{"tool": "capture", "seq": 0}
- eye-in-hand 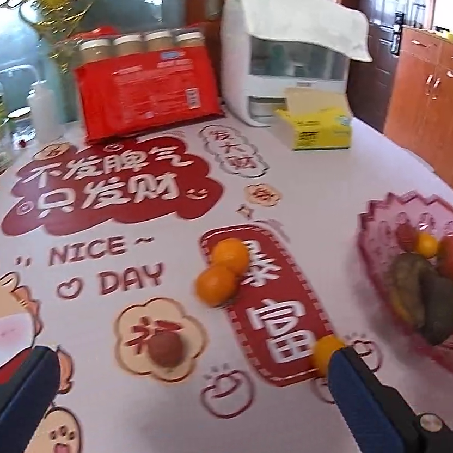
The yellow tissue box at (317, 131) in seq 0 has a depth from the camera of 0.548 m.
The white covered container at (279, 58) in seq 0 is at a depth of 0.551 m.
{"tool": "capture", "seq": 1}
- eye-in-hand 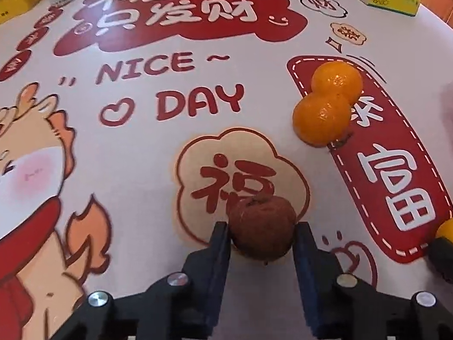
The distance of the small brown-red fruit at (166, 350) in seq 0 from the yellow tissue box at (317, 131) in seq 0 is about 0.489 m.
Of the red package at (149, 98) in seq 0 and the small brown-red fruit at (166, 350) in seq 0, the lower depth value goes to the small brown-red fruit.
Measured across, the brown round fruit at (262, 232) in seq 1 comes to 0.028 m.
